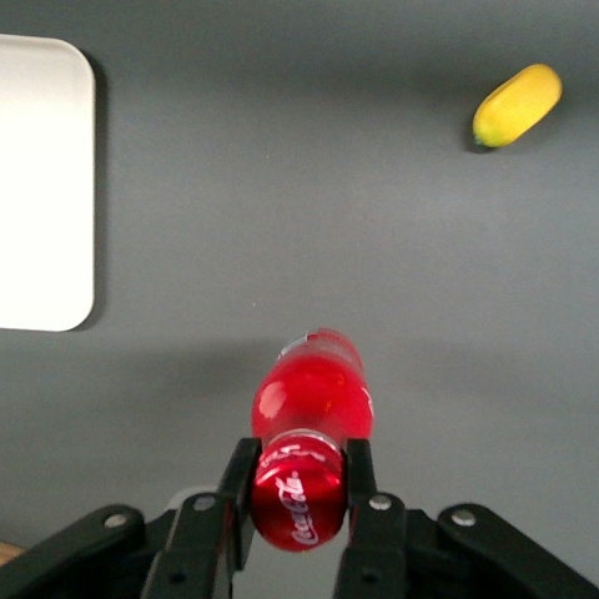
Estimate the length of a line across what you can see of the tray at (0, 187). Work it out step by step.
Physical size ~ 27.0 cm
Opposite edges: (11, 36), (11, 328)
Apparent size = 328 - 36 = 292 px
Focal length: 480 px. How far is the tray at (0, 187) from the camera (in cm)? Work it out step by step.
Depth = focal length * physical size / apparent size = 480 * 27.0 / 292 = 44.4 cm
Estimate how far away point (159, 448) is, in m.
0.490
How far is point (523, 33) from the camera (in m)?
0.451
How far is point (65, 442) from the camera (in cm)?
48.5
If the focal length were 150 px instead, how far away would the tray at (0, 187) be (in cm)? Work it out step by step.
Depth = focal length * physical size / apparent size = 150 * 27.0 / 292 = 13.9 cm
